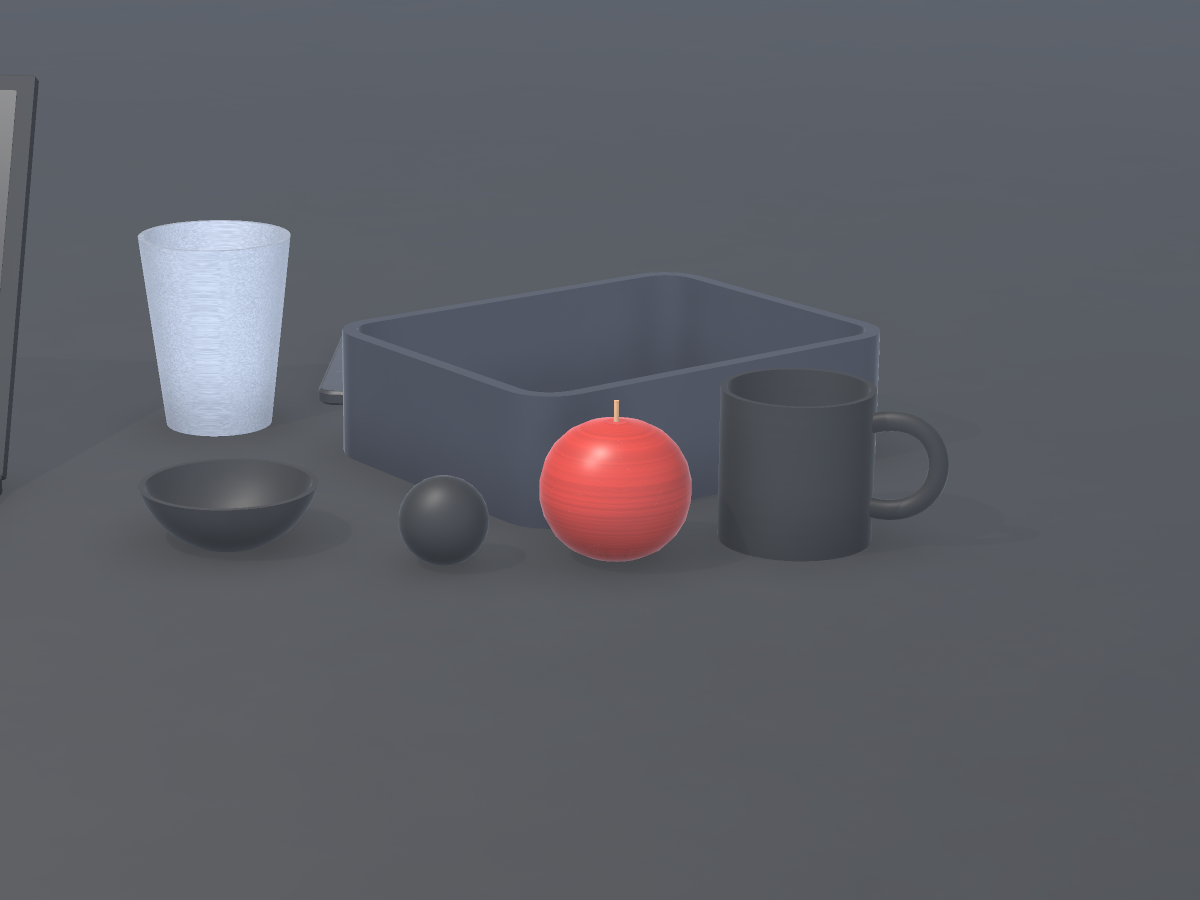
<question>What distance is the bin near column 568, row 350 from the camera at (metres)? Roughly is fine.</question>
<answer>1.6 m or so.</answer>
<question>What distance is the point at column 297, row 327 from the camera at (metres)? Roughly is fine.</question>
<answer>1.8 m or so.</answer>
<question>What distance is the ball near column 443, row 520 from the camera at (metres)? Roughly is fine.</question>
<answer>1.3 m or so.</answer>
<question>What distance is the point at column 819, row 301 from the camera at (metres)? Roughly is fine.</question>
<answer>1.9 m or so.</answer>
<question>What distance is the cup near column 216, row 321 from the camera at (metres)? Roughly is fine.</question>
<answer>1.6 m or so.</answer>
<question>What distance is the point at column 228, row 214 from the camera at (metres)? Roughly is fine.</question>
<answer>2.2 m or so.</answer>
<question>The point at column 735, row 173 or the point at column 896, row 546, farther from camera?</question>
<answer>My answer is the point at column 735, row 173.</answer>
